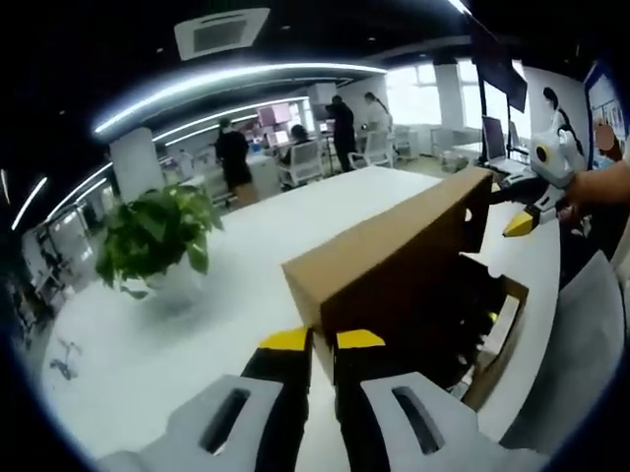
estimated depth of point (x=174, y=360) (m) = 0.285
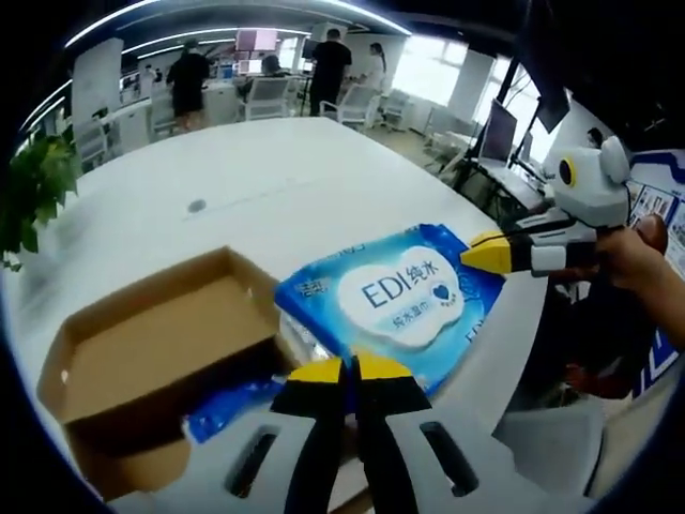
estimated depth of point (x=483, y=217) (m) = 0.589
